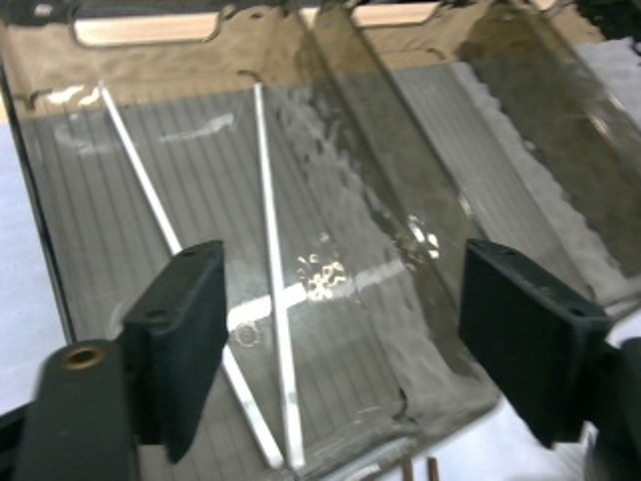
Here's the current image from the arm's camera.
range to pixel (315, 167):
27.5 cm
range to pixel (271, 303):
24.8 cm
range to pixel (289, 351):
23.6 cm
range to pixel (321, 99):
25.0 cm
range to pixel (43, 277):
21.5 cm
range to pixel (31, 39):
23.0 cm
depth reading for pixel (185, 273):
8.3 cm
